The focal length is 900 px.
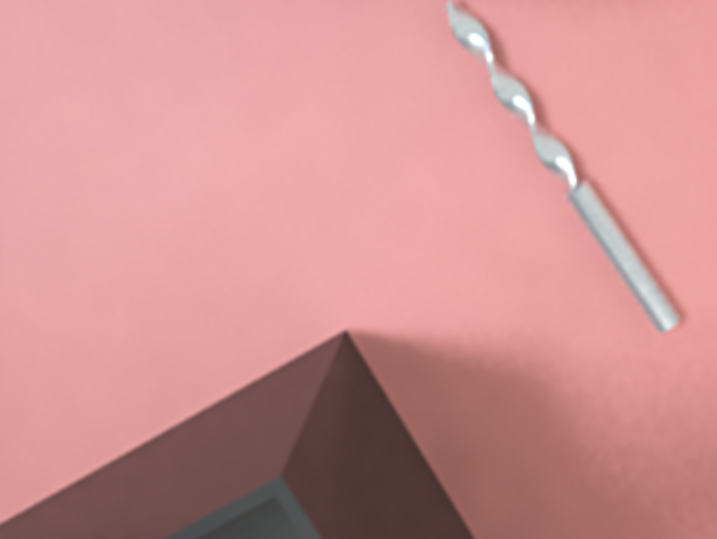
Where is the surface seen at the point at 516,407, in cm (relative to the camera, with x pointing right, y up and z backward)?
(3.4, -3.0, -19.4)

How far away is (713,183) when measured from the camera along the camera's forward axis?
0.592ft

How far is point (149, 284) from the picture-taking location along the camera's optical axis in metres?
0.20

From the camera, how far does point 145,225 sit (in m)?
0.20

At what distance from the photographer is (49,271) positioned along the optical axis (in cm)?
19.9

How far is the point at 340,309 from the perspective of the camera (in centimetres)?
19.4

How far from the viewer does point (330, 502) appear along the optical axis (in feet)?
0.44

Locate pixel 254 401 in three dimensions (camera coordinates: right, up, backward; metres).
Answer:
(-0.020, -0.026, -0.178)

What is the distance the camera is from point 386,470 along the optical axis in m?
0.17

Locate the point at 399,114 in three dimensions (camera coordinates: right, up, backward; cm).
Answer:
(0.8, 3.2, -18.5)

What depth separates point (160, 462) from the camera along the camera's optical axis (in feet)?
0.57

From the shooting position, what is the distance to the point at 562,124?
7.14 inches
